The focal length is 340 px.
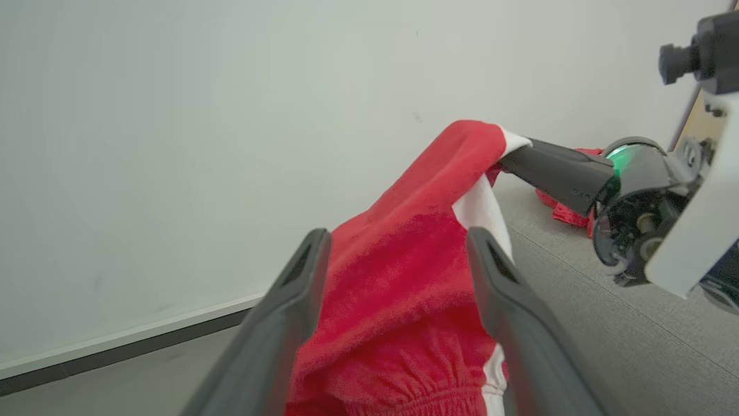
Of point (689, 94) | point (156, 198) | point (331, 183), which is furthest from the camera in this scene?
point (689, 94)

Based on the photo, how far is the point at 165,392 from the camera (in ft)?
2.036

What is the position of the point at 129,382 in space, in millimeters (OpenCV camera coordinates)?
(-443, 324, 633)

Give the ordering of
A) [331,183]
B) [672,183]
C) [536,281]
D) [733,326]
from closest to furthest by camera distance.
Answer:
[672,183]
[733,326]
[536,281]
[331,183]

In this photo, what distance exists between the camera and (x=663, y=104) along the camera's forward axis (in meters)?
1.225

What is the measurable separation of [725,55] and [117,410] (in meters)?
0.849

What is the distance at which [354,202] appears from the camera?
769 millimetres

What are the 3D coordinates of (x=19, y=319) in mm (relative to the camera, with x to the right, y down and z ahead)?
(-572, 181, 555)

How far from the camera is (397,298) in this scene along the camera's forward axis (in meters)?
0.153

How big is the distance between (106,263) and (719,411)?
2.858 feet

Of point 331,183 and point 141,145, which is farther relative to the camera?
point 331,183

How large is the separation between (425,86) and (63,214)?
669 mm

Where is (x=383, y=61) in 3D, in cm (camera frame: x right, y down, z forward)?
(2.8, -28.1, 65.5)

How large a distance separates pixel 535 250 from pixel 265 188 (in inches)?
19.25

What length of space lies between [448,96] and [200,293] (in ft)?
2.187

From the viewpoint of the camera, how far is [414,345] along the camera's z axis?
0.157 metres

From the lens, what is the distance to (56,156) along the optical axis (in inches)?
19.35

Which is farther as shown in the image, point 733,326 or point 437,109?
point 437,109

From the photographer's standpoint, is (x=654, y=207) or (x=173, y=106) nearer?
(x=654, y=207)

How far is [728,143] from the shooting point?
11.6 cm

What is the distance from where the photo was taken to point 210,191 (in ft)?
2.017

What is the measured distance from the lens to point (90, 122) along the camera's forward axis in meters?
0.494

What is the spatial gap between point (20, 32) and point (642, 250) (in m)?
0.670
